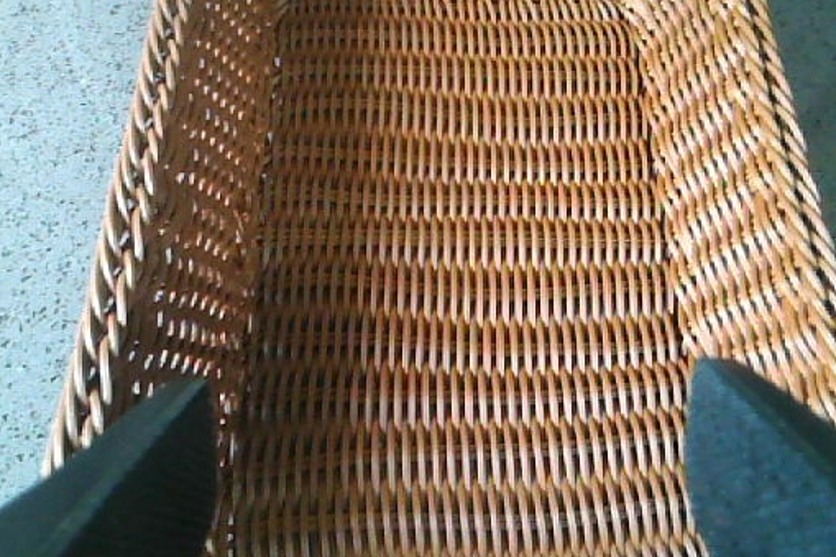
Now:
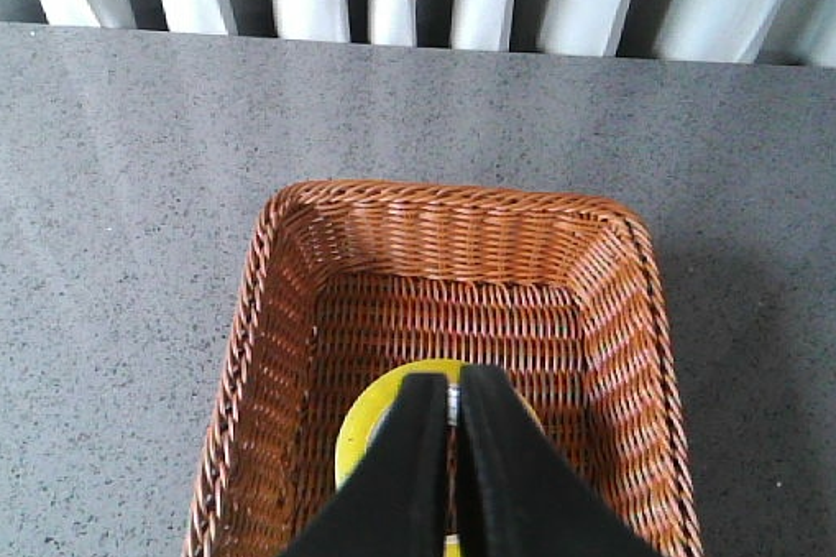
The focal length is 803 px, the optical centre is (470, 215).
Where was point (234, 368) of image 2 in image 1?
[155, 72]
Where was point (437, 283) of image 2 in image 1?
[439, 1]
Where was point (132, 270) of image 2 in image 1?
[31, 1]
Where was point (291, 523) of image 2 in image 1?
[256, 290]
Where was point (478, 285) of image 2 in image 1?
[494, 0]
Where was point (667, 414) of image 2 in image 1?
[773, 113]
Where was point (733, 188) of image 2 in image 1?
out of view
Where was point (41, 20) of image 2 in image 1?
out of view
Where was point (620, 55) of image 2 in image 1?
out of view
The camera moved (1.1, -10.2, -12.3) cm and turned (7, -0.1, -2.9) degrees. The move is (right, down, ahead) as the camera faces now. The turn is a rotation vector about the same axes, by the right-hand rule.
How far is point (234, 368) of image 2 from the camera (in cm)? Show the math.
Same point in image 1: (155, 72)
Lens distortion: small
With the camera's turn undone = (155, 72) rotated by (-7, 0.1, 2.9) degrees = (166, 156)
Shift in y = 156 - 368 = -212 px
Pixels from centre = 156 - 215 = -59 px
Depth = (focal length · move down - pixels from centre · move ahead) / shift = (803 · (-10.2) - (-59) · (-12.3)) / (-212) = (-8190.6 - 725.7) / (-212) = -8916.3 / (-212) = 42.1 cm
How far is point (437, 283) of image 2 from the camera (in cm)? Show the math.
Same point in image 1: (439, 1)
Lens distortion: small
With the camera's turn undone = (439, 1) rotated by (-7, 0.1, 2.9) degrees = (449, 102)
Shift in y = 102 - 283 = -181 px
Pixels from centre = 102 - 215 = -113 px
Depth = (focal length · move down - pixels from centre · move ahead) / shift = (803 · (-10.2) - (-113) · (-12.3)) / (-181) = (-8190.6 - 1389.9) / (-181) = -9580.5 / (-181) = 52.9 cm
